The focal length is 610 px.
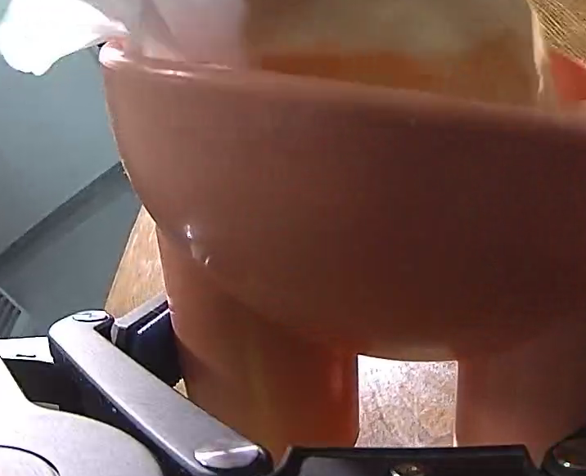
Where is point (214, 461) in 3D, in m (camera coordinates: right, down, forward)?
(-0.010, 0.026, 0.066)

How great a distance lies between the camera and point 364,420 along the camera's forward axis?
0.198 m

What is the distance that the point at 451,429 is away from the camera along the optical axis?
0.565ft

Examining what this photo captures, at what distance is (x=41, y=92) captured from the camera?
3.139 m

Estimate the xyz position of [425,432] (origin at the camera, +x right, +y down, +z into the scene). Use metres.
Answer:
(0.038, 0.061, 0.178)

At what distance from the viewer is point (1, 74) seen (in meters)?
3.047

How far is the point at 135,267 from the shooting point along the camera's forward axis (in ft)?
1.365

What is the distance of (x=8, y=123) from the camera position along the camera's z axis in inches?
126.02

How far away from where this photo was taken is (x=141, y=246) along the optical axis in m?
0.436

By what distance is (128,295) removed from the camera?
39.1 centimetres

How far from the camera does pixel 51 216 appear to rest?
3.568 metres

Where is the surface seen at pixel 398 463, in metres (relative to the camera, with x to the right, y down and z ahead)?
(0.011, 0.026, 0.065)
